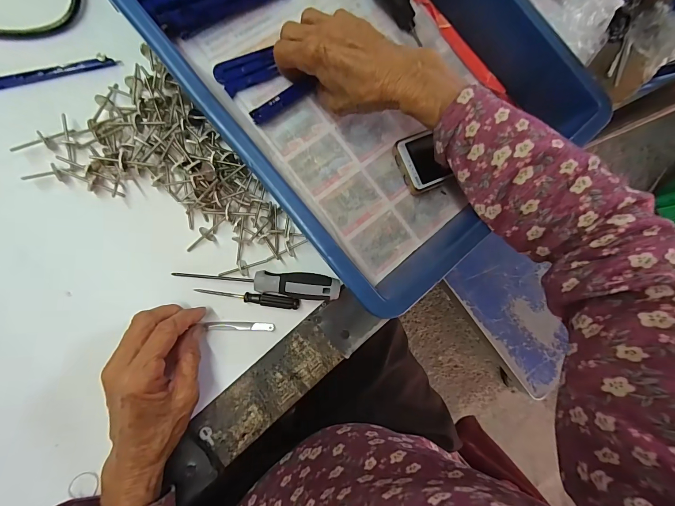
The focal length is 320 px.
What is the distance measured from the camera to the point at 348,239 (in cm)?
31.2

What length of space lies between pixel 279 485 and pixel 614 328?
0.974 ft

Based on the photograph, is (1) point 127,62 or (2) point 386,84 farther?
(1) point 127,62

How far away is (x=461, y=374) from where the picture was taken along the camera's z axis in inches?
41.32

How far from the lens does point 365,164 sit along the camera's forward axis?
0.324 metres

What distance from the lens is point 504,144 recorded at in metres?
0.230

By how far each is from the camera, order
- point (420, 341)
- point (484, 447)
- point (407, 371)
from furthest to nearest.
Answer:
point (420, 341)
point (484, 447)
point (407, 371)

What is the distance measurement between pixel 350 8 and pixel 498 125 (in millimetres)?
223

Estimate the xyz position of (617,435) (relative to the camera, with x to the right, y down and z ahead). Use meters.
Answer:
(0.140, 0.091, 0.162)

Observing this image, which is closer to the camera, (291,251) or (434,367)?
(291,251)

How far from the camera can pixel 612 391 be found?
174 millimetres

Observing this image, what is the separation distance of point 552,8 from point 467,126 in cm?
24.7

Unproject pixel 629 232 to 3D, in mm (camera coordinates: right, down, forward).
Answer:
(191, -13, 212)

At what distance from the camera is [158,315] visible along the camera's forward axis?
0.253 metres

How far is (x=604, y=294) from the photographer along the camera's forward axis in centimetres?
19.8

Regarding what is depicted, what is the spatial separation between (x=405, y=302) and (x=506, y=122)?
5.82 inches

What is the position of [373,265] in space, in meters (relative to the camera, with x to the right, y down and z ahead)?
(0.035, 0.012, 0.313)

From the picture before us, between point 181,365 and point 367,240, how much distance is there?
0.192 m

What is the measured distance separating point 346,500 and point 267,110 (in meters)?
0.330

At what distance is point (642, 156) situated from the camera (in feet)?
4.338

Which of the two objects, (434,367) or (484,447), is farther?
(434,367)

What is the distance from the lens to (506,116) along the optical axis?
232 millimetres

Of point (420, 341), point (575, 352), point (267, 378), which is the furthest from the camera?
point (420, 341)
